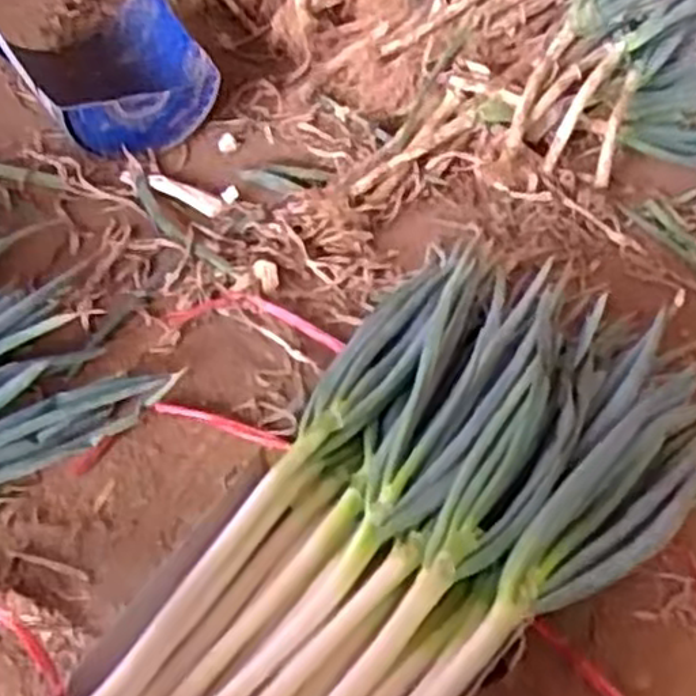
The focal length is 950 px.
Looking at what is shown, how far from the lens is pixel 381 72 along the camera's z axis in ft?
5.860

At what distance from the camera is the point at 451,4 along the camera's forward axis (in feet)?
6.035

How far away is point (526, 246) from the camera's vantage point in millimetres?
1518

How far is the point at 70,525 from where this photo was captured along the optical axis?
110.0cm

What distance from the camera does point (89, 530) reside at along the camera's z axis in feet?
3.614

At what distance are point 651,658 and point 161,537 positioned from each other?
21.82 inches

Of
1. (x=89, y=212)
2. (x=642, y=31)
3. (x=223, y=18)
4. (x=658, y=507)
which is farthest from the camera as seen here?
(x=223, y=18)

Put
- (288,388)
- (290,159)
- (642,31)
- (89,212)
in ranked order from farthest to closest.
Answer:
(642,31)
(290,159)
(89,212)
(288,388)

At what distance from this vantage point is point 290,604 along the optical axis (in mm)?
954

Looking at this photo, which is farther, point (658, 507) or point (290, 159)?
point (290, 159)

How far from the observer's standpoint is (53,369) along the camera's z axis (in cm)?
121.1

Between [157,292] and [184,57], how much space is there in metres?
0.553

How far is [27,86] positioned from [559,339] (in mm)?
1122

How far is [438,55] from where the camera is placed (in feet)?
5.685

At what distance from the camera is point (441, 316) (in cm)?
122.5

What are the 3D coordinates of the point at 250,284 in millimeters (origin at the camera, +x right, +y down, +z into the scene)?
(-143, -93, 1388)

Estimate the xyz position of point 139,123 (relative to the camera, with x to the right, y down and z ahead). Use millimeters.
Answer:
(-354, -382, 1579)

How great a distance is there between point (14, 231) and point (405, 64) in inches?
32.01

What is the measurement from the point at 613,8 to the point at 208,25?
3.028 ft

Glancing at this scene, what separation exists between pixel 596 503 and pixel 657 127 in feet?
3.474

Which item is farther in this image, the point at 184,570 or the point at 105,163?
the point at 105,163

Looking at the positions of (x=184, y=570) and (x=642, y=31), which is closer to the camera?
(x=184, y=570)

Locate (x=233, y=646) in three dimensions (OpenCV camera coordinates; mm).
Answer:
(-112, 289, 930)
